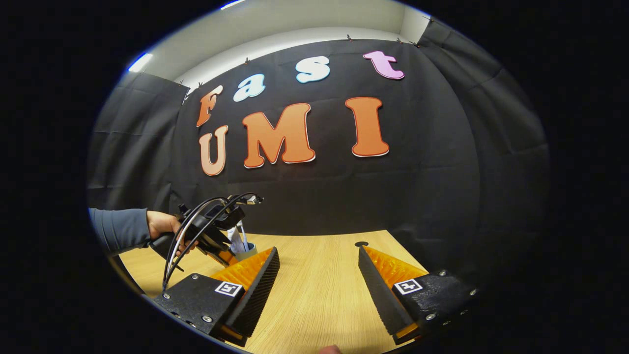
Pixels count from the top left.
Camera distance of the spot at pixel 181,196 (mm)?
830 mm from the camera.
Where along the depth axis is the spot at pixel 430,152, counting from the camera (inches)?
About 20.1 in.
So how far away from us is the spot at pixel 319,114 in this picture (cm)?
Around 60.8 cm.
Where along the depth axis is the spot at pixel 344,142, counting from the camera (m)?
0.600 m.
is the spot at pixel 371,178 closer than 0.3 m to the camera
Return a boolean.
False
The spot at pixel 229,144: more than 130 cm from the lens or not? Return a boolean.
False
